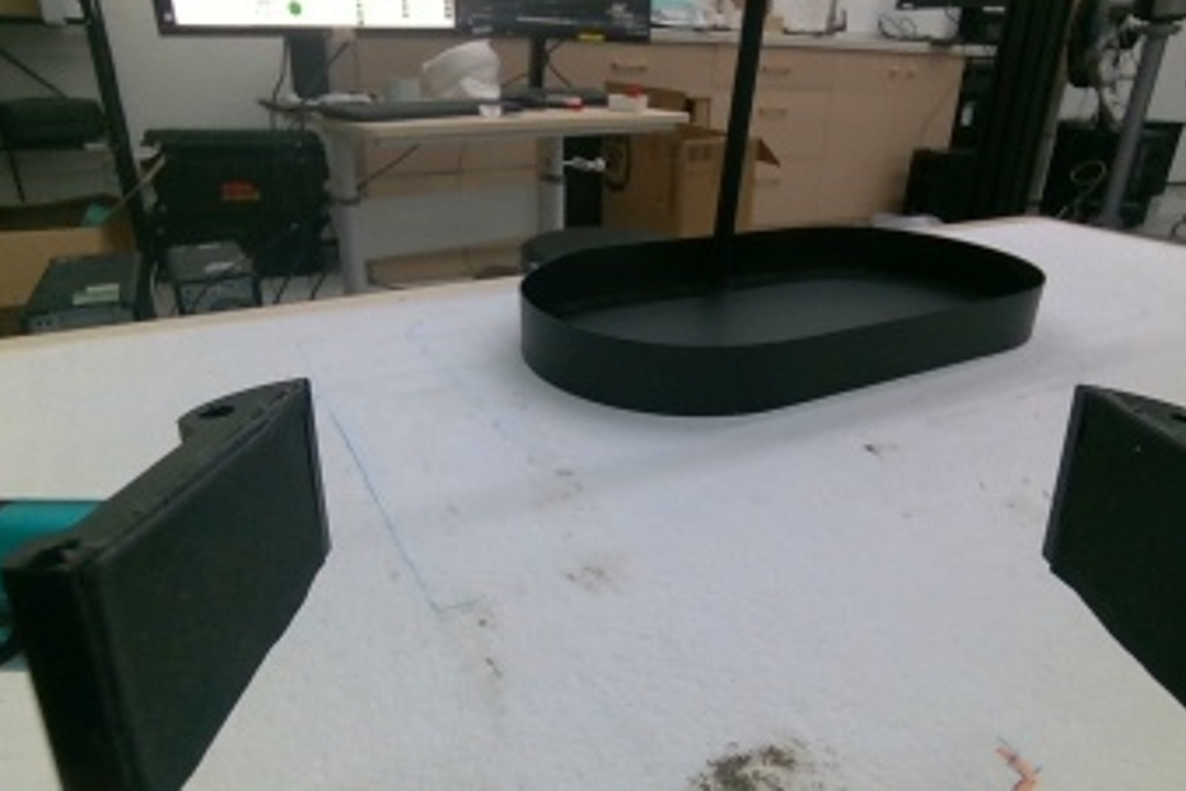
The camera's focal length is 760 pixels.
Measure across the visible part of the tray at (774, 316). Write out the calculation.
Physical size ~ 25.7 cm
Edge pixels: (521, 343), (1041, 296)
Size in the image = sqrt((1041 - 521)**2 + (343 - 296)**2) = 522 px
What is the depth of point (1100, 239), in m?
0.620
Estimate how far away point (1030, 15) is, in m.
1.702
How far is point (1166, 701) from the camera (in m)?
0.174
